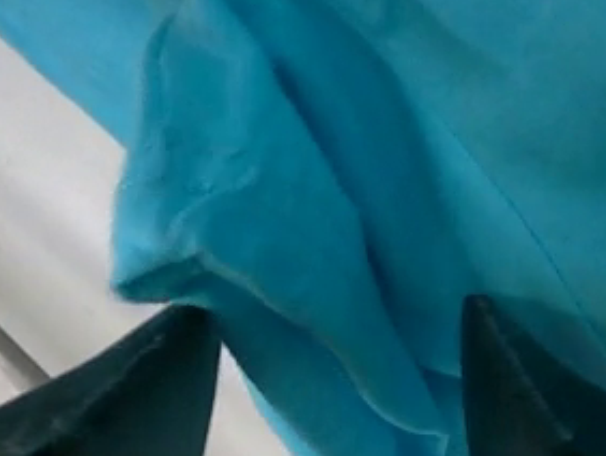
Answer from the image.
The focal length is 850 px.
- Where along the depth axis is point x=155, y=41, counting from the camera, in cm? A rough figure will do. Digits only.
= 14
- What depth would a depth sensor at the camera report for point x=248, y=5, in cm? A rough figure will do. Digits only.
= 14
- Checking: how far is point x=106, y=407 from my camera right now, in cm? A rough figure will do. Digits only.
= 9
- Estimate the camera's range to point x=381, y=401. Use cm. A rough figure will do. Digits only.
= 14
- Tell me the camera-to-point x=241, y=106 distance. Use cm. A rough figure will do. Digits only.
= 13
